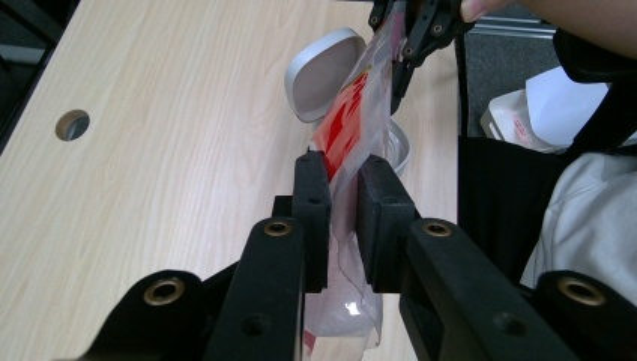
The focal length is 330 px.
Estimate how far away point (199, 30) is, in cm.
49.0
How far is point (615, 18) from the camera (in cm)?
29.7
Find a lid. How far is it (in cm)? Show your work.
Position in the image: (319, 68)
Opposite edges: (294, 110), (345, 27)
Apparent size = sqrt((345 - 294)^2 + (110 - 27)^2) = 97 px
True size: about 7.4 cm
Depth = focal length * true size / apparent size = 330 * 7.4 / 97 = 25.2 cm
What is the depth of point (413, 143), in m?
0.398
